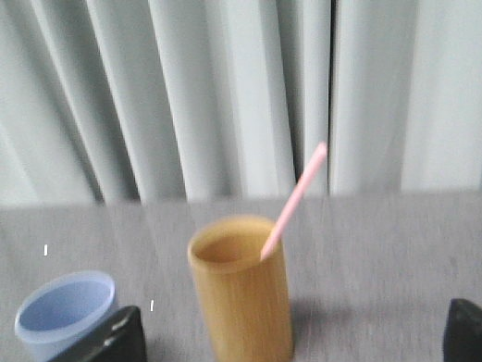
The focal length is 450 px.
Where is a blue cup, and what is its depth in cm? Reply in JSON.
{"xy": [67, 307], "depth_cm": 42.0}
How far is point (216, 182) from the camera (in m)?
0.774
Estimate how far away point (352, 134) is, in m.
0.697
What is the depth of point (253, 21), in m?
0.619
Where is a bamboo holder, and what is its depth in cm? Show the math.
Location: (241, 289)
Endpoints: (201, 309), (287, 288)
Span in the image = √((287 - 201)² + (309 - 288)²) = 89 px
Real span ≈ 7.7 cm
Distance = focal length · real span / span in the image = 450 · 7.7 / 89 = 38.9 cm
